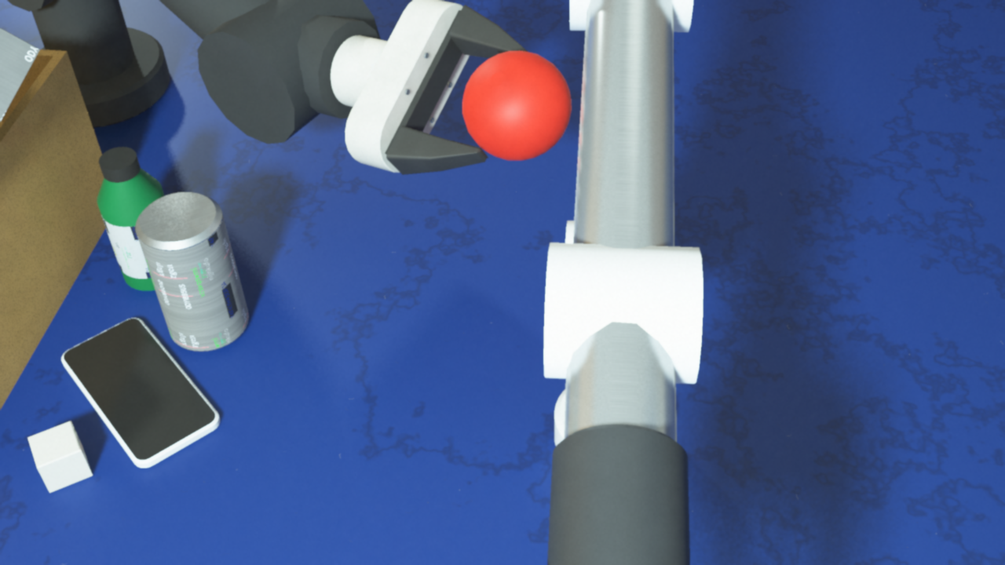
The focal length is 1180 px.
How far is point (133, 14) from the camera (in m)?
1.346
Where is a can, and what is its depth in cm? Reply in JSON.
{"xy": [193, 270], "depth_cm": 90.6}
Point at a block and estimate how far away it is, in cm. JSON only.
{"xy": [60, 457], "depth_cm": 86.0}
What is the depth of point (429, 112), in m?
0.948
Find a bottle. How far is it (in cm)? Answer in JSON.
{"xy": [124, 210], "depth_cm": 96.3}
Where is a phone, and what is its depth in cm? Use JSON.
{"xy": [140, 391], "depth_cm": 93.3}
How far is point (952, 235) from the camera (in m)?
1.045
